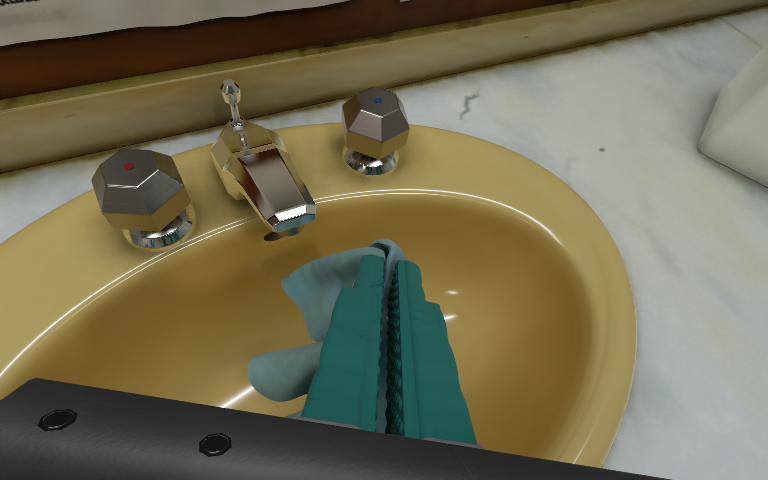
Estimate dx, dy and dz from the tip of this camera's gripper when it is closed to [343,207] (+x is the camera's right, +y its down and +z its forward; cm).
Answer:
(-3.7, -4.8, 16.7)

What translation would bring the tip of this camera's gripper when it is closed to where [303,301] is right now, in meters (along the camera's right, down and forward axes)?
(-0.055, 0.022, 0.081)

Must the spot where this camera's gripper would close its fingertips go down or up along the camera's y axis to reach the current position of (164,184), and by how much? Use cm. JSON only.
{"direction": "up", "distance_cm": 5.7}

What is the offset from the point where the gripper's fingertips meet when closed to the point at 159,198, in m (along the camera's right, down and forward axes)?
(-0.149, -0.047, 0.074)

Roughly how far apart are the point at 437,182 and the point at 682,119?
1.098ft

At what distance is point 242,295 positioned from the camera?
38.9 centimetres

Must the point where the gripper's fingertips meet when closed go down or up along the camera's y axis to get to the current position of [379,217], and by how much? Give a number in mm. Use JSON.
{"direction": "up", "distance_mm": 41}

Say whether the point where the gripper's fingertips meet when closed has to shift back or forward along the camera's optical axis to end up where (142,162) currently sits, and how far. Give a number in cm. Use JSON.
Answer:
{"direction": "forward", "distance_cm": 7.3}

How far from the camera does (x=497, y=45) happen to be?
489 millimetres

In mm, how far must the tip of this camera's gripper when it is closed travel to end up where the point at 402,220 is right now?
198

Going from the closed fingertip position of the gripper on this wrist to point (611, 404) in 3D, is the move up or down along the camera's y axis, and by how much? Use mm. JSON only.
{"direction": "down", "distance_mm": 93}

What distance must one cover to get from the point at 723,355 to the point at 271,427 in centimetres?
40.2

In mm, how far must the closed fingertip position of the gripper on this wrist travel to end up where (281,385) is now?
82

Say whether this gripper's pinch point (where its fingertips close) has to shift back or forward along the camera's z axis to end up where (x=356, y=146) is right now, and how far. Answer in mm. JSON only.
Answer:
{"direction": "forward", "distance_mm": 145}

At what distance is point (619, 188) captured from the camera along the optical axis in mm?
429

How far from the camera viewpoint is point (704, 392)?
1.061ft

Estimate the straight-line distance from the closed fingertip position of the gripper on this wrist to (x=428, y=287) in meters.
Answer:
0.25

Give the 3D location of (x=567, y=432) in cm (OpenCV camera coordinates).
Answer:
(12.2, 12.8, 28.5)

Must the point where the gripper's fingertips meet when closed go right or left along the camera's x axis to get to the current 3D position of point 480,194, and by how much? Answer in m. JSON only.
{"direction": "right", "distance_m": 0.087}

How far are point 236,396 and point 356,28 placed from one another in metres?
0.36
